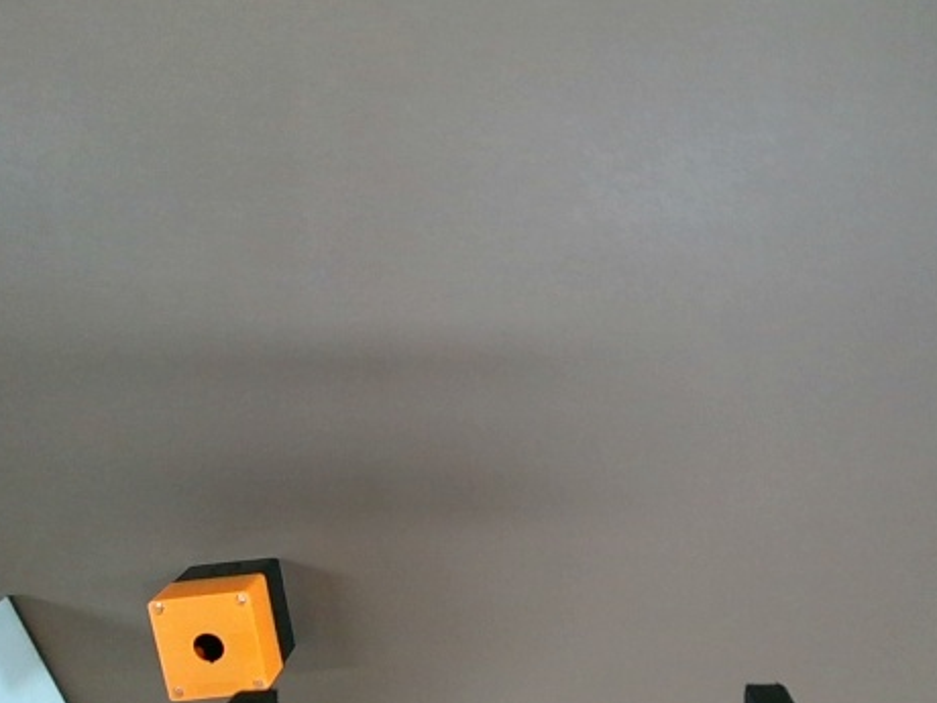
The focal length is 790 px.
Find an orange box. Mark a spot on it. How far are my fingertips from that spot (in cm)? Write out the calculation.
Where the fingertips would meet: pixel (512, 697), depth ≈ 16.4 cm
Orange box: pixel (218, 640), depth ≈ 57.3 cm
Forward = object depth - fingertip depth = 57.3 - 16.4 = 40.9 cm
Right of the fingertips ≈ -24.2 cm
Down from the fingertips ≈ 10.9 cm
Straight-line distance = sqrt(forward^2 + right^2 + down^2) = sqrt(40.9^2 + (-24.2)^2 + 10.9^2) = 48.8 cm
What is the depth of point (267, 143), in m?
0.544
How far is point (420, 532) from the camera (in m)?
0.603
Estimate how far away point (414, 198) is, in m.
0.553
